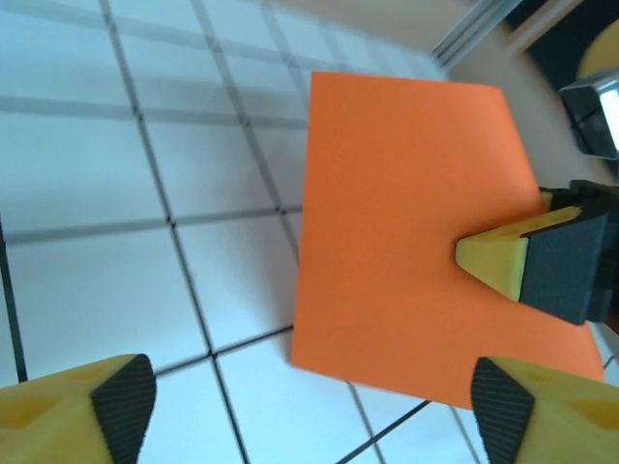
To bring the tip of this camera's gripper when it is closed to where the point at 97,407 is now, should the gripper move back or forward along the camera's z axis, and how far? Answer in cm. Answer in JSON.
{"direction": "back", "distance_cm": 2.2}

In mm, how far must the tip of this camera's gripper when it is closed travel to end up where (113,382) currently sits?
44

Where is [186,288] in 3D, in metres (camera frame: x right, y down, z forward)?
(-0.084, 0.038, 0.264)

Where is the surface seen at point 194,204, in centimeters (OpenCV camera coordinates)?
(-8.8, -2.3, 29.9)

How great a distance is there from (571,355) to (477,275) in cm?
7.8

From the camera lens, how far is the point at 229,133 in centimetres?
35.3

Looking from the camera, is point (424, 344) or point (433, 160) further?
point (424, 344)

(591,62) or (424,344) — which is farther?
(591,62)

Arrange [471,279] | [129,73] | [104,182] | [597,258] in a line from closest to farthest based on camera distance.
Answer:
[597,258], [471,279], [104,182], [129,73]

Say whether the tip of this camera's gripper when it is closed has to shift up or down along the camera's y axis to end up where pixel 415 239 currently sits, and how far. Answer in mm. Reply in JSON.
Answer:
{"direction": "up", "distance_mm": 31}

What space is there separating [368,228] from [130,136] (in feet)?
0.655

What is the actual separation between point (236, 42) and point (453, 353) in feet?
1.253

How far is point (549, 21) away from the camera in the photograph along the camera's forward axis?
0.664 meters

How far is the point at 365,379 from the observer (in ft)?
0.845

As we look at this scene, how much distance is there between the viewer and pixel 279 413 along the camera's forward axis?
0.260 metres

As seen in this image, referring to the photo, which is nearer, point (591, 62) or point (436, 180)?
point (436, 180)

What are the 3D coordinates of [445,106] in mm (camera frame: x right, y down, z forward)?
(71, -66, 197)

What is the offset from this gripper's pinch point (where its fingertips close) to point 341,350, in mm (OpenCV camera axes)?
(21, 44, 162)

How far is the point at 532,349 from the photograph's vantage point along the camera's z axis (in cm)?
22.2

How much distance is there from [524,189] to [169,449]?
0.798 ft

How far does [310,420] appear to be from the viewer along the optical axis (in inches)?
10.60

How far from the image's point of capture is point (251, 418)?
24.9cm

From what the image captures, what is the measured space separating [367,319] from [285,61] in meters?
0.343

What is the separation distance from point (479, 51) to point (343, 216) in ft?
2.338

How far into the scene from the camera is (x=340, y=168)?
0.220 meters

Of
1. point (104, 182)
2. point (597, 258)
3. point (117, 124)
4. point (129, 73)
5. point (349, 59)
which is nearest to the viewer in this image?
point (597, 258)

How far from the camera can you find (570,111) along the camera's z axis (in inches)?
8.83
